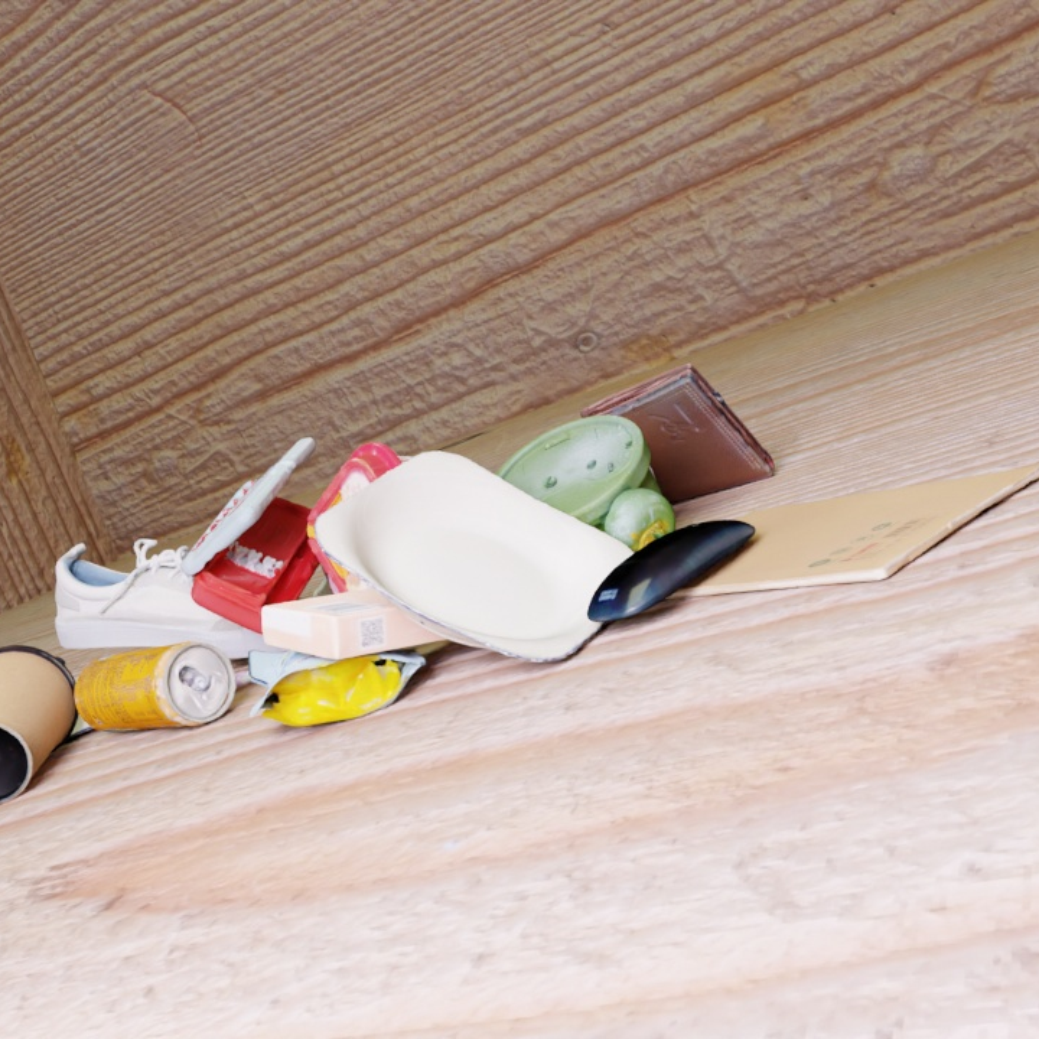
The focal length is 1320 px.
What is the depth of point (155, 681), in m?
0.920
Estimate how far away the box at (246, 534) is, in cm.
105.2
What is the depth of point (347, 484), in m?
0.980
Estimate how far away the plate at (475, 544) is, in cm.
76.6
